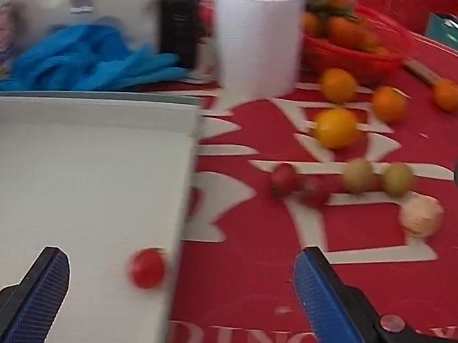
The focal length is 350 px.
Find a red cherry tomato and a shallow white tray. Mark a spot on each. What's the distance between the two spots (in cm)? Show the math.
Red cherry tomato: at (146, 264), depth ≈ 18.1 cm
Shallow white tray: at (89, 176), depth ≈ 25.5 cm
Gap in the image plane ≈ 6.6 cm
Depth gap = 25.5 − 18.1 = 7.4 cm
Distance = √(gap in the image plane² + depth gap²) = √(6.6² + 7.4²) = 9.9 cm
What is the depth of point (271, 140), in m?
0.279
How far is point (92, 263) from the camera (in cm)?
20.3
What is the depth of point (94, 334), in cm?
17.1
